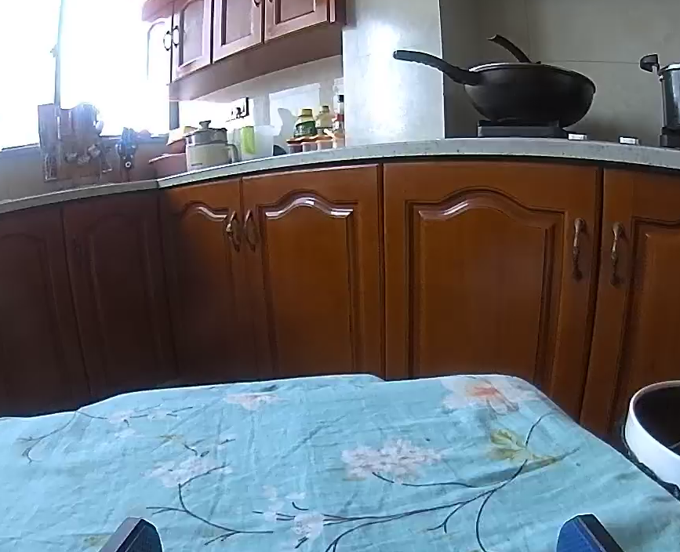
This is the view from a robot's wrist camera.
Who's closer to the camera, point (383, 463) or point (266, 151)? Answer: point (383, 463)
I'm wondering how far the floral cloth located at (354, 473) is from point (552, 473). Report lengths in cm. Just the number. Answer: 15.0
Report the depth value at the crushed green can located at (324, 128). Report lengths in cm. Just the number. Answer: not found
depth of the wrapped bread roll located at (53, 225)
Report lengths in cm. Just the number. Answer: not found
